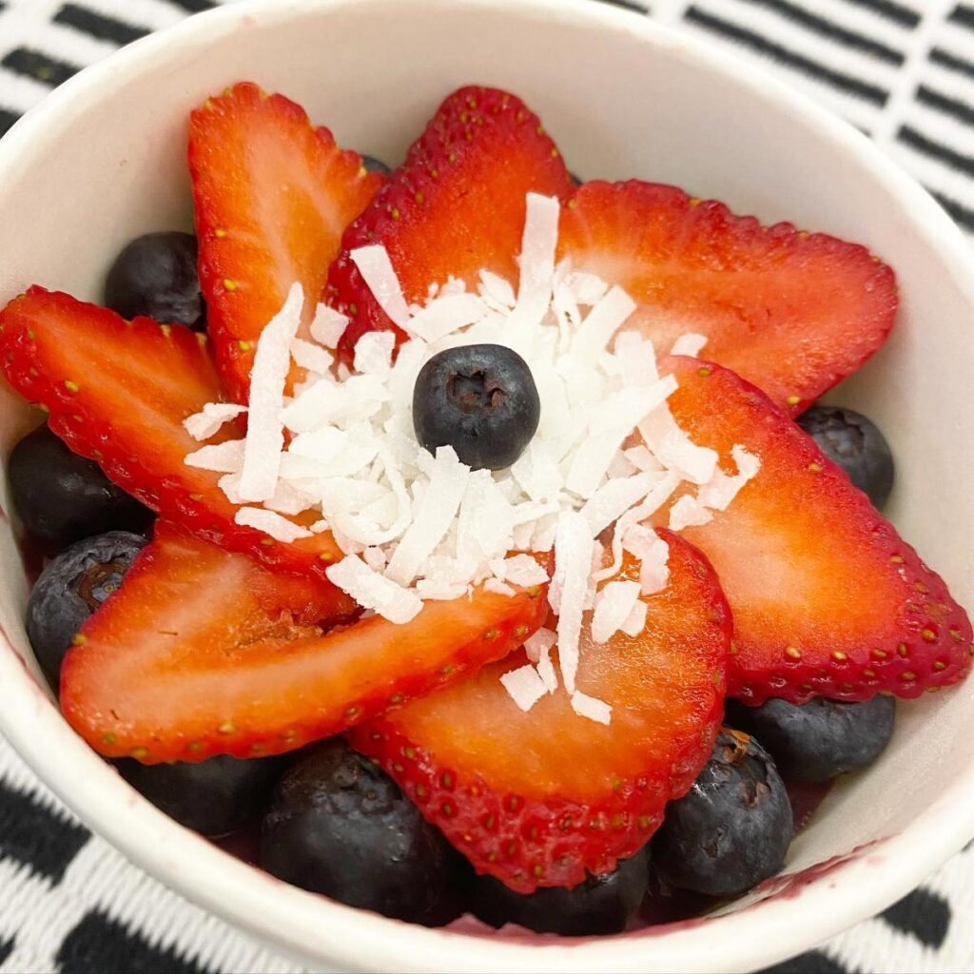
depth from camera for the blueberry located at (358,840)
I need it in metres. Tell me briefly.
0.155 m, roughly.
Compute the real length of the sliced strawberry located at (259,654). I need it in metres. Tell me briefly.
Somewhere around 0.044 m.
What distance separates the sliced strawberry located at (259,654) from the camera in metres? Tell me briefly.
Roughly 0.156 m from the viewpoint.
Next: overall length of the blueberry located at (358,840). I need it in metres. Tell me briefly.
0.021 m or so.
